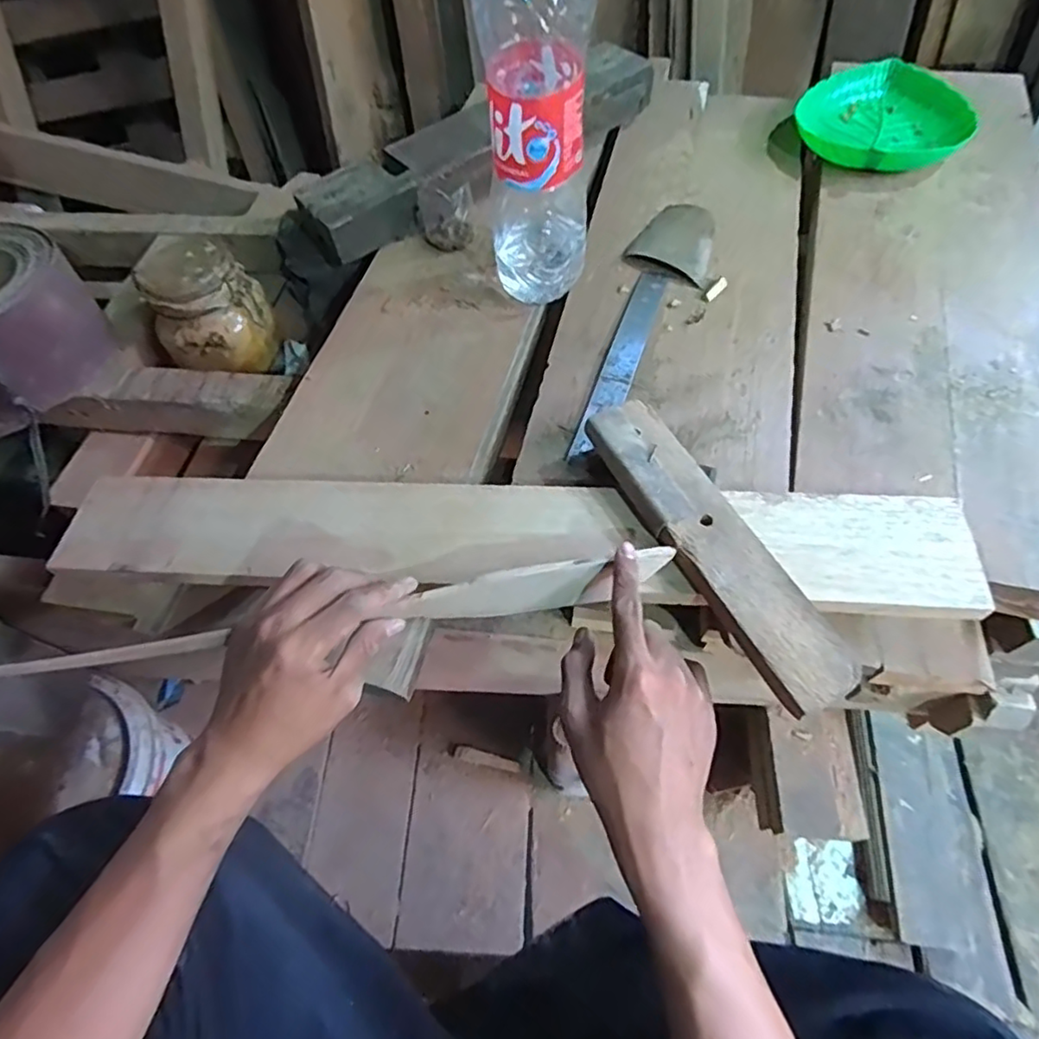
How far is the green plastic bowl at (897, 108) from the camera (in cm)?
71.1
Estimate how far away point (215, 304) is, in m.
0.63
